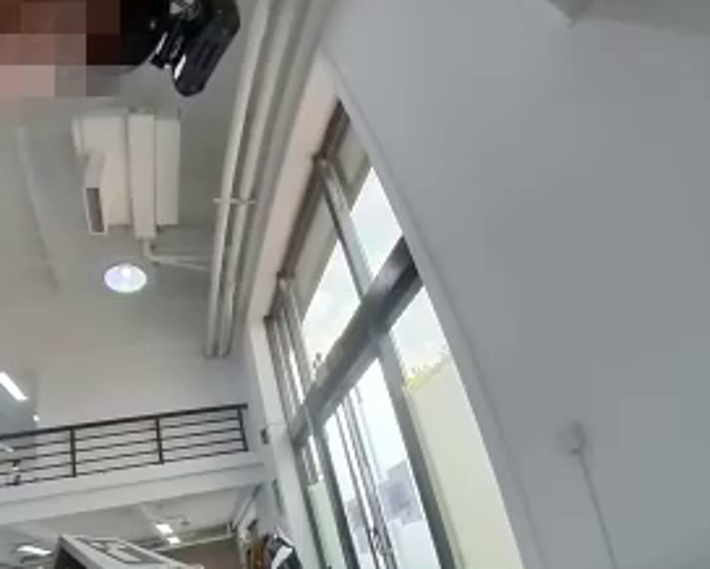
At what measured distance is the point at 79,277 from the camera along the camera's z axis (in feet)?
18.28

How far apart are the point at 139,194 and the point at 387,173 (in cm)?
329.8

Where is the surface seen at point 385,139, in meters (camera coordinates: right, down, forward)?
(0.166, -0.824, 2.344)

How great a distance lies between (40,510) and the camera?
3.91 meters

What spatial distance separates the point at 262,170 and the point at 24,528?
5.91m

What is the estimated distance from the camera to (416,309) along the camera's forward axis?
260.5cm

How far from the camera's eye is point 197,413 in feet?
17.73

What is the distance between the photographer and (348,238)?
3.32m

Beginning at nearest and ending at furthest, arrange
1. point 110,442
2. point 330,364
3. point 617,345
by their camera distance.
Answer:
point 617,345 → point 330,364 → point 110,442

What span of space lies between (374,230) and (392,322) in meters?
0.78

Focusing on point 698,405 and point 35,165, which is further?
point 35,165

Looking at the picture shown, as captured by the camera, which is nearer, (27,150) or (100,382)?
(27,150)

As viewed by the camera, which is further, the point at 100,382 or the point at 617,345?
the point at 100,382

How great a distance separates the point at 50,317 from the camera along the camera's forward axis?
5682 millimetres

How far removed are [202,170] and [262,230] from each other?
3.435 feet

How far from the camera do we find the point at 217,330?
19.158 feet

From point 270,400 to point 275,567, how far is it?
2.16 m

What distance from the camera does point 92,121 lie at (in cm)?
357.1

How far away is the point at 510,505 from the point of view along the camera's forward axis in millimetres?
1261

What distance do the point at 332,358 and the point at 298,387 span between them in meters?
1.32

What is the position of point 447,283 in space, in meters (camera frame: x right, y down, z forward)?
(0.407, -0.015, 1.779)

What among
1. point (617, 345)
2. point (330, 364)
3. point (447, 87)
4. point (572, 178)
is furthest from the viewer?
point (330, 364)

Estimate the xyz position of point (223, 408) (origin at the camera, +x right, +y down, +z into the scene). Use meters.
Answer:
(-1.996, 1.759, 5.541)
